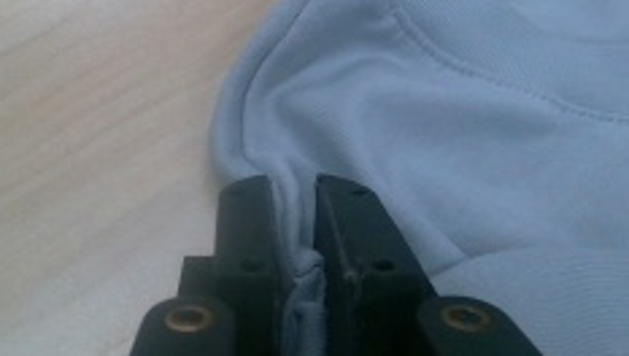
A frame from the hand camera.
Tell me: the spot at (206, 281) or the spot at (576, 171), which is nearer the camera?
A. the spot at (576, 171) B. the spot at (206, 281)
B
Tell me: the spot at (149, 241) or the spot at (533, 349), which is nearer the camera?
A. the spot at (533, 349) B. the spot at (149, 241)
A
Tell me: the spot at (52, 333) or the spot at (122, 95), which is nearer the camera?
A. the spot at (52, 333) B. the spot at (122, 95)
A
